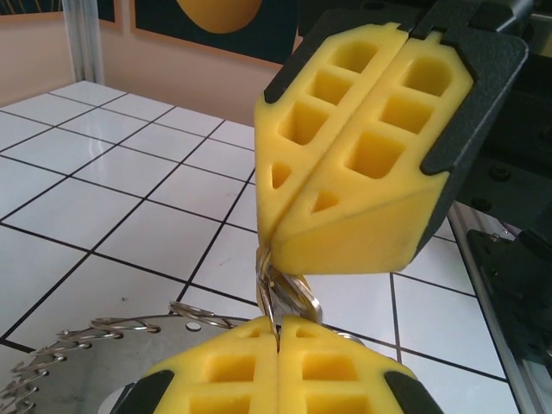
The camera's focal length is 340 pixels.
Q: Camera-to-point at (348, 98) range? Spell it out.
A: Eight centimetres.
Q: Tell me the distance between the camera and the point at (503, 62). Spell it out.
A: Seven centimetres.
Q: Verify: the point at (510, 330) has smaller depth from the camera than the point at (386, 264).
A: No.
